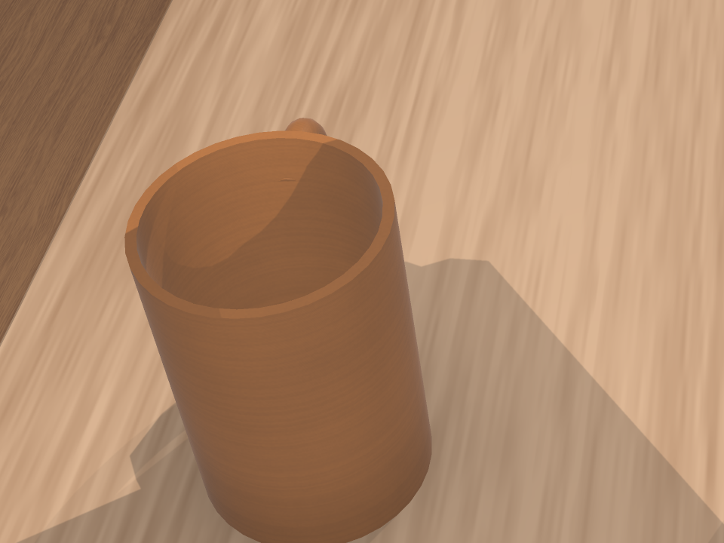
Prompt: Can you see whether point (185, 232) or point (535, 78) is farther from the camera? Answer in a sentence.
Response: I'd go with point (535, 78).

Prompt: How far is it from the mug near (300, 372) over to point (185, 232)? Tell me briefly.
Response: Roughly 6.2 cm.

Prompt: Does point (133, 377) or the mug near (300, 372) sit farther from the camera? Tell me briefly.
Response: Point (133, 377).

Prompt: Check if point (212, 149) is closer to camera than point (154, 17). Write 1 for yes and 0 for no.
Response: 1

